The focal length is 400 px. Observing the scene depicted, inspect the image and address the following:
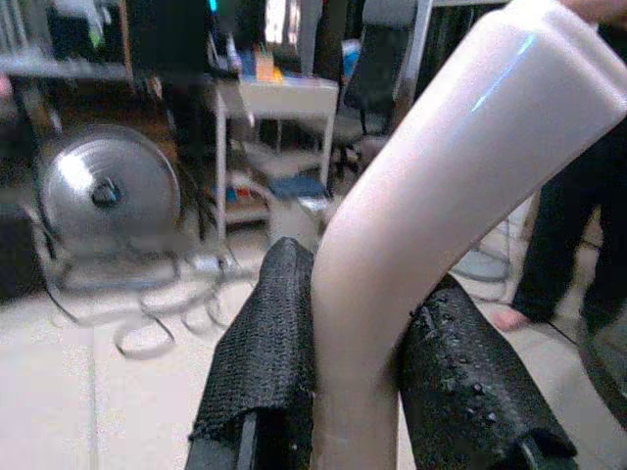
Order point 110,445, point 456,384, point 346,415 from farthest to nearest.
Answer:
point 110,445, point 346,415, point 456,384

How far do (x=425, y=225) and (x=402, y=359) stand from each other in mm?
26

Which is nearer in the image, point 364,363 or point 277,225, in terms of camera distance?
point 364,363

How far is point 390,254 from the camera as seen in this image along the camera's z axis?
0.215ft

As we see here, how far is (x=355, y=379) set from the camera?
0.242 ft

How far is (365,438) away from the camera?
81 mm

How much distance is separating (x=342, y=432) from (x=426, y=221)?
4.6 cm

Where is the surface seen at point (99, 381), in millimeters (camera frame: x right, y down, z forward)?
(-524, 367, 977)

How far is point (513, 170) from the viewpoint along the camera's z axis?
6.2cm

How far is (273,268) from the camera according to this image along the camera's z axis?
7.9cm

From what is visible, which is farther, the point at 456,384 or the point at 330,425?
the point at 330,425

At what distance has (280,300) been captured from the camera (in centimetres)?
6.8

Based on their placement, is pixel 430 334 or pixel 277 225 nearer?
pixel 430 334

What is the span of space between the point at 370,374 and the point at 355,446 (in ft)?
0.06

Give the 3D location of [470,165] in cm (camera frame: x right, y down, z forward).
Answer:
(2.4, -1.0, 6.1)

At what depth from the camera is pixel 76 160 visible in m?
1.21

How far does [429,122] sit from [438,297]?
3.0 cm

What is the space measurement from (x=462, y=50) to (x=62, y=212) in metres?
1.38

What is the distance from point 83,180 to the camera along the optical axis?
1.21 m

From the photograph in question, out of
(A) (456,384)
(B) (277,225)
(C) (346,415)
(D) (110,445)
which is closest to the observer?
(A) (456,384)

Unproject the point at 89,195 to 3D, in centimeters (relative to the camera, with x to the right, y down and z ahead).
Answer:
(-67.9, -11.1, 120.8)

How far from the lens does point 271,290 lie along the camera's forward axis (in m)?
0.07

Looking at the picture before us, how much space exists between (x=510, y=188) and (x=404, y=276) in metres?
0.02
